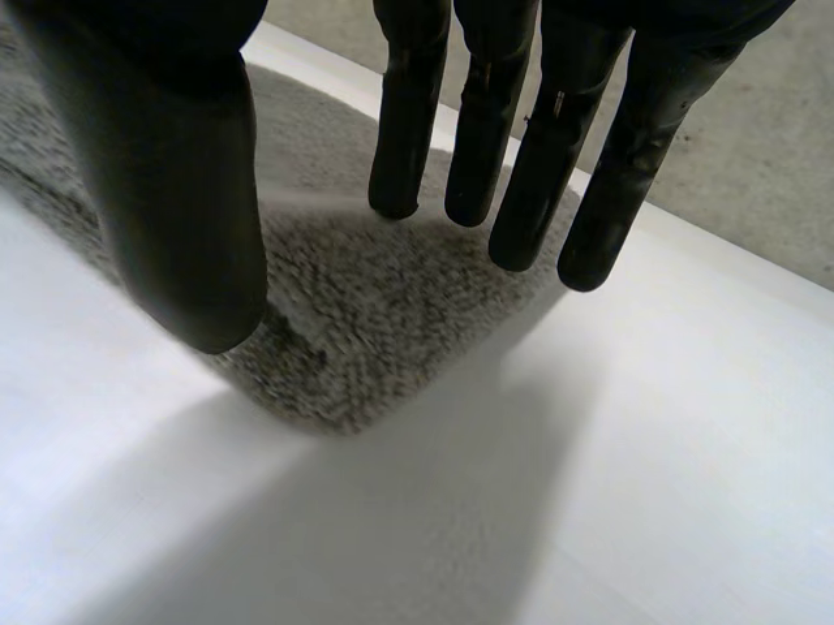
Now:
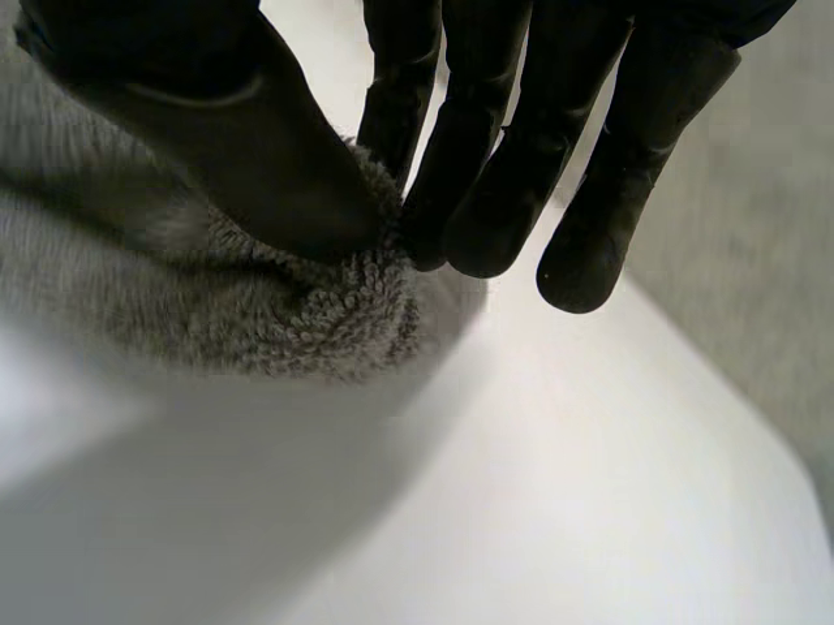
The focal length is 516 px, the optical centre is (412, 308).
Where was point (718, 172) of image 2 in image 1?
out of view
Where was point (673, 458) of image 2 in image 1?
out of view
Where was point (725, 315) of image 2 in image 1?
out of view
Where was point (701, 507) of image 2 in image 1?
out of view
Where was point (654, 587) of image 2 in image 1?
out of view
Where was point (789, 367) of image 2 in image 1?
out of view
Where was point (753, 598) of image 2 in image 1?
out of view
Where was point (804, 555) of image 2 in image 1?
out of view
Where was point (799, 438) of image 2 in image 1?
out of view
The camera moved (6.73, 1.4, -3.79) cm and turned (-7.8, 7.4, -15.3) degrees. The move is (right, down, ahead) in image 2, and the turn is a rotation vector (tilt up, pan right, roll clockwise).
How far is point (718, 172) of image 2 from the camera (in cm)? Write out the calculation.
Same point in image 1: out of view, so can't triangulate
Depth by eye ≈ 54.9 cm
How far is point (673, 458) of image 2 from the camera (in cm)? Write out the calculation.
Same point in image 1: out of view, so can't triangulate
Depth by eye ≈ 36.8 cm
